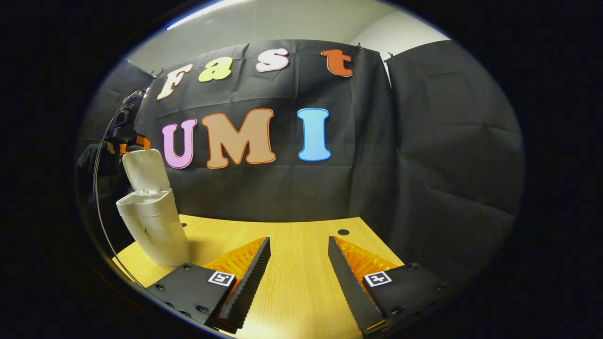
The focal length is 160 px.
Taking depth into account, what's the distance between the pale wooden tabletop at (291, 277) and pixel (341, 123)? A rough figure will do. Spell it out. seventy-six centimetres
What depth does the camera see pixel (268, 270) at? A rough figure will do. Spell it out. forty-one centimetres
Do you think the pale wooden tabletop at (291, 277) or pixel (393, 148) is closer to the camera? the pale wooden tabletop at (291, 277)
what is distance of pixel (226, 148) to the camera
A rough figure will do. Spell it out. sixty-eight centimetres
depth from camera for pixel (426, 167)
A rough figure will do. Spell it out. fifty-seven centimetres
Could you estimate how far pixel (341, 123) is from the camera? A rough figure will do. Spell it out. sixty-nine centimetres
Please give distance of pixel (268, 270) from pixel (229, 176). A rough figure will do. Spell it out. fifty-three centimetres
